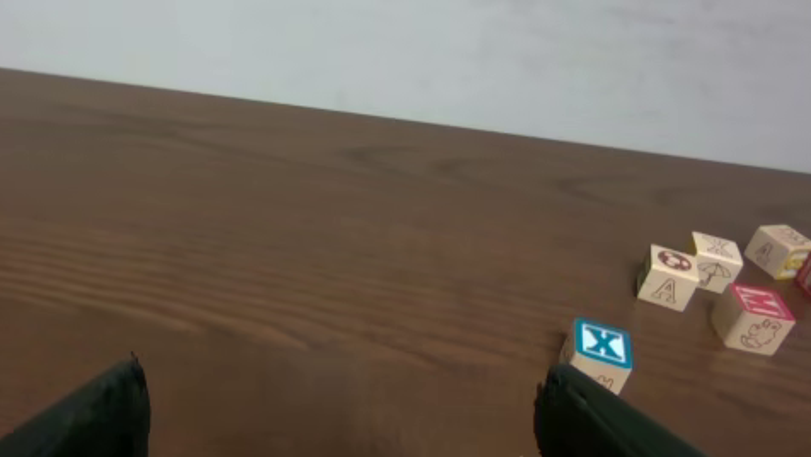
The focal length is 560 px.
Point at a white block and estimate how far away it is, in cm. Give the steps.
Position in the image: (718, 254)
Edges: (697, 263), (742, 259)
Size in pixels = sqrt((742 - 697)**2 + (263 - 259)**2) = 45 px
True size ~ 3.0 cm
Depth = focal length * true size / size in pixels = 560 * 3.0 / 45 = 37.3 cm
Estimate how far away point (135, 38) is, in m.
0.601
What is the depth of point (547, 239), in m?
0.438
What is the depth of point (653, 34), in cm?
53.5
